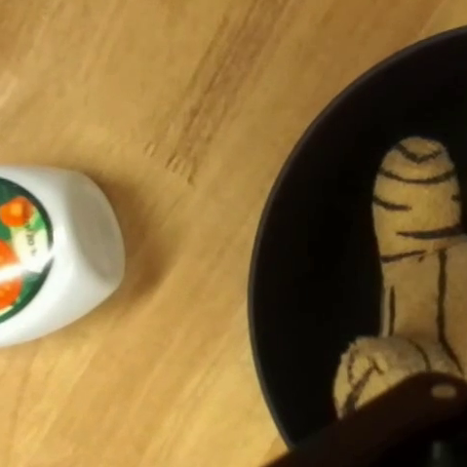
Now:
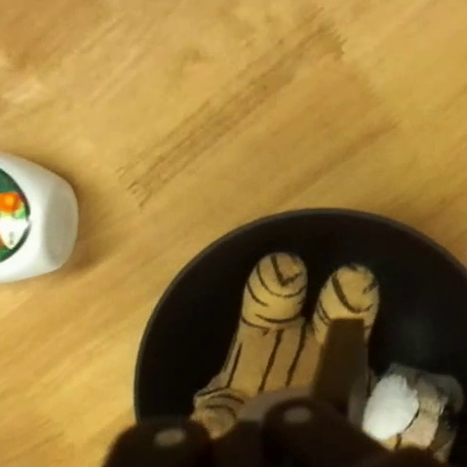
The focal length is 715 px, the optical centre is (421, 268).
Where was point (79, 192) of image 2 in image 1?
[109, 191]
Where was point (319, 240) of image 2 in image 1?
[435, 104]
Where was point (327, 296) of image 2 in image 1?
out of view
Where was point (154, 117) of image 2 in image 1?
[167, 62]
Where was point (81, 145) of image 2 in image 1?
[92, 133]
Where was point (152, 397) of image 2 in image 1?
[292, 398]
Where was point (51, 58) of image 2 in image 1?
[19, 39]
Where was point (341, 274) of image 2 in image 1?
out of view
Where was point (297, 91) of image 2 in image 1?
out of view
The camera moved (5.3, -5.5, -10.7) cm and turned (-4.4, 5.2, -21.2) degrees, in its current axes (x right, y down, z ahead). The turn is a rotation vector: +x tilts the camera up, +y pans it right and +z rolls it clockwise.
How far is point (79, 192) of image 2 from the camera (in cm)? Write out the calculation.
Match in image 1: (109, 191)
Lens distortion: small
Without the rotation = (109, 191) rotated by (4.4, -5.2, 21.2) degrees = (87, 4)
Parallax in y = 4 - 192 = -188 px
Pixels from centre = 4 - 268 = -264 px
Depth = (focal length * move down - pixels from centre * move ahead) / parallax = (715 * (-5.5) - (-264) * (-10.7)) / (-188) = (-3932.5 - 2824.8) / (-188) = -6757.3 / (-188) = 35.9 cm
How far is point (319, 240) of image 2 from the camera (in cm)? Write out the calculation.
Match in image 1: (435, 104)
Lens distortion: small
Without the rotation = (435, 104) rotated by (4.4, -5.2, 21.2) degrees = (441, 51)
Parallax in y = 51 - 240 = -189 px
Pixels from centre = 51 - 268 = -217 px
Depth = (focal length * move down - pixels from centre * move ahead) / parallax = (715 * (-5.5) - (-217) * (-10.7)) / (-189) = (-3932.5 - 2321.9) / (-189) = -6254.4 / (-189) = 33.1 cm
